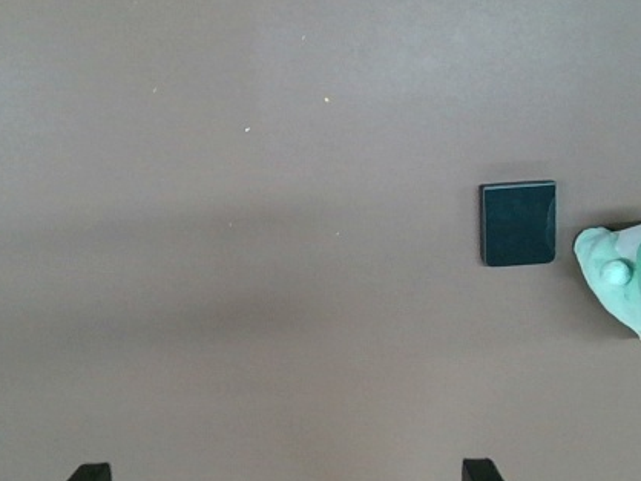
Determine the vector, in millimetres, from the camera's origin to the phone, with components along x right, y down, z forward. 187, -47, 588
